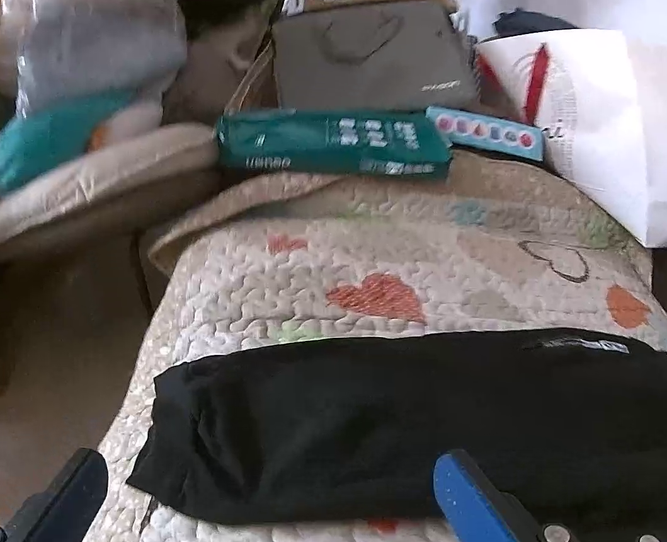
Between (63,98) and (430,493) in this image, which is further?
(63,98)

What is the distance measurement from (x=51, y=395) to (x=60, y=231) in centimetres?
40.4

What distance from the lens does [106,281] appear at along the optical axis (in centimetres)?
93.5

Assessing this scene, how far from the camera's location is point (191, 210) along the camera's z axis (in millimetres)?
504

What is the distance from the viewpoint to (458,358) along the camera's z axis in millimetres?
312

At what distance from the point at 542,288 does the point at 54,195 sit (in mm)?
630

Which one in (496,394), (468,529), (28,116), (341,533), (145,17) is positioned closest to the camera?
(468,529)

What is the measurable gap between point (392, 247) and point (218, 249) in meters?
0.203

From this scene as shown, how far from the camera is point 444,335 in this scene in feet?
1.094

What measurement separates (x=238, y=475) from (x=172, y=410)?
2.60 inches

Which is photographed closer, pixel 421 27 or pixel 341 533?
pixel 341 533

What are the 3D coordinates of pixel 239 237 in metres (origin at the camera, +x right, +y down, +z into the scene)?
(-0.113, -0.041, 0.458)

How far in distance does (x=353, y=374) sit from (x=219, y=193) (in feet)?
1.182

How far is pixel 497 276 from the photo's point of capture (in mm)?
436

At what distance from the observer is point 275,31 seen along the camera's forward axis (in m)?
0.721

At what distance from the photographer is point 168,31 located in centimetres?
62.9

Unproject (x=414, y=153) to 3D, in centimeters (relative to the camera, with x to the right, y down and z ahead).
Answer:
(11.6, -16.7, 52.5)

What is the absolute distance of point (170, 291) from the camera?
399 millimetres

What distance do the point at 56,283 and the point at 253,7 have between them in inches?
37.66

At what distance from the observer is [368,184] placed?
549mm

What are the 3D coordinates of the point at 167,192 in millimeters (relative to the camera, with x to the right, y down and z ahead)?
(-216, -111, 477)

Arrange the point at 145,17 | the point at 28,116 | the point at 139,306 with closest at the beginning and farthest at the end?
the point at 28,116 < the point at 145,17 < the point at 139,306

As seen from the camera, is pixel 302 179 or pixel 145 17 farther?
pixel 145 17
